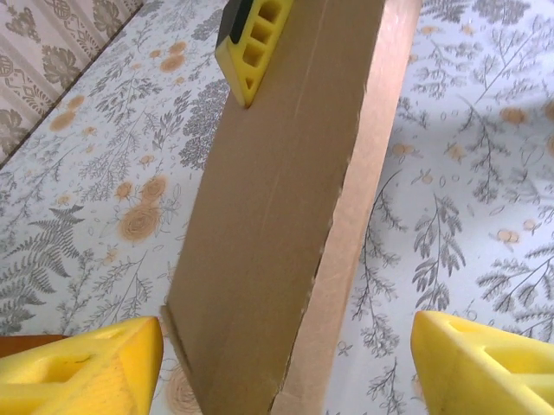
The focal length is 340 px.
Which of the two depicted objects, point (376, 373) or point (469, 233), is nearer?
point (376, 373)

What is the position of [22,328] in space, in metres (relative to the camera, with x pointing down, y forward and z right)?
(0.112, 0.307, -0.238)

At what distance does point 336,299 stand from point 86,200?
0.381 meters

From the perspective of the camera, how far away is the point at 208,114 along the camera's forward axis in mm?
416

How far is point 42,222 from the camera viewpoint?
381 mm

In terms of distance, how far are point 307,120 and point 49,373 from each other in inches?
3.87

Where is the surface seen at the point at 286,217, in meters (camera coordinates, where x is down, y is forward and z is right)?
(0.003, 0.108, 0.002)

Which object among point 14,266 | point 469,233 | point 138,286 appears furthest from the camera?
point 14,266

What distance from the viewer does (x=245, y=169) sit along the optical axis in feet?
0.534

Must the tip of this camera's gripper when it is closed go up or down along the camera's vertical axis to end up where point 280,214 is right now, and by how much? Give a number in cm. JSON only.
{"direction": "up", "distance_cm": 3.2}

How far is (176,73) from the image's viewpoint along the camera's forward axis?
0.489m

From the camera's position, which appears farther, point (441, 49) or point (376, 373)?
point (441, 49)

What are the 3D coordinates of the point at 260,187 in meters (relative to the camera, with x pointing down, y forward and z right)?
(-0.008, 0.136, -0.008)

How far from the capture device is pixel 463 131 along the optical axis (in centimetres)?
31.2

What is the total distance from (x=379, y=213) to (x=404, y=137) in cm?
9.0

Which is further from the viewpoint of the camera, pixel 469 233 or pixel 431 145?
pixel 431 145

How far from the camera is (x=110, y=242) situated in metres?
0.340

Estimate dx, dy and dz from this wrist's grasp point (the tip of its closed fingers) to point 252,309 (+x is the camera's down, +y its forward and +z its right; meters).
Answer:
(-0.001, 0.015, -0.011)

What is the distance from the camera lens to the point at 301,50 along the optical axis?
0.139 m

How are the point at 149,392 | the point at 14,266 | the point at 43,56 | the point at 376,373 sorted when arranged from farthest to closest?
the point at 43,56 → the point at 14,266 → the point at 376,373 → the point at 149,392

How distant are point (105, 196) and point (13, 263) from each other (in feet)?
0.377

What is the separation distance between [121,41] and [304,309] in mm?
665

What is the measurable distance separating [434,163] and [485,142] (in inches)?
1.97

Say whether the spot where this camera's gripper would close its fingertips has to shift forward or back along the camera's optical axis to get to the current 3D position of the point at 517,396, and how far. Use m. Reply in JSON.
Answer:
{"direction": "back", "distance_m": 0.039}

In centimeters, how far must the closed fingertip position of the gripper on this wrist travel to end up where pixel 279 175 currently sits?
5.5

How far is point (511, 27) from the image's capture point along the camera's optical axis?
37.4 cm

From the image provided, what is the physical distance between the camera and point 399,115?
0.342m
